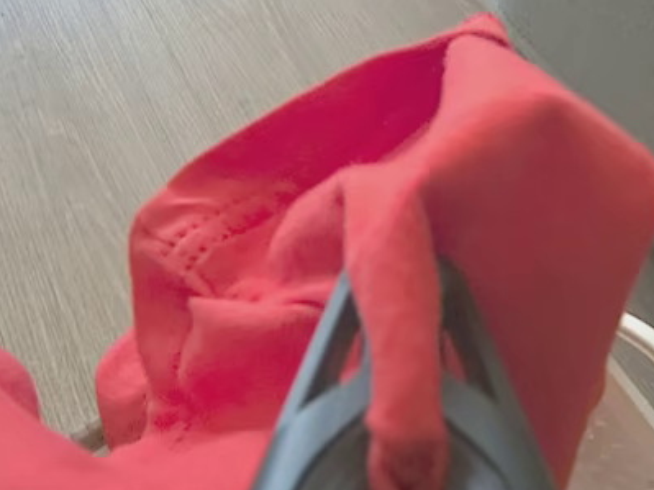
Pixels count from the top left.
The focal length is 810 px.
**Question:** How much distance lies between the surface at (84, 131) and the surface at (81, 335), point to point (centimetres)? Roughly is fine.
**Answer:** 17

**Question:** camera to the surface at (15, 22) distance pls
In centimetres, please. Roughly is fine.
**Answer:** 69

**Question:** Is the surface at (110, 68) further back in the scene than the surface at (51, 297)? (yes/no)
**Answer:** Yes

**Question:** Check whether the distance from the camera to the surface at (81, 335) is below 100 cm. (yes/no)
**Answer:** Yes

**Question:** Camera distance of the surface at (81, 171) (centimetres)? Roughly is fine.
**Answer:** 61

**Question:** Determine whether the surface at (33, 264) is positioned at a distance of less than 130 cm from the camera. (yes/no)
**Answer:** Yes

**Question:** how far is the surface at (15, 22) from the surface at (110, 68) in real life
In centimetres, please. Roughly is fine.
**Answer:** 10

